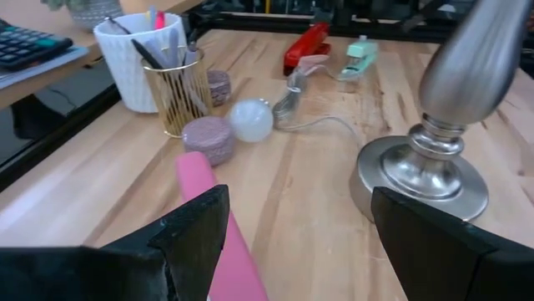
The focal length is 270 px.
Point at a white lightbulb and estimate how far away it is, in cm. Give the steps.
Position in the image: (249, 115)
Opposite edges: (243, 100), (260, 140)
Span in the image = √((260 − 243)² + (140 − 100)²) = 43 px
Real span ≈ 5.7 cm
Distance from the camera = focal length × real span / span in the image = 270 × 5.7 / 43 = 35.8 cm
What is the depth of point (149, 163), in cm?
35.0
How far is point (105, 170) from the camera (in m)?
0.340
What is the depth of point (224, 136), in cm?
32.8
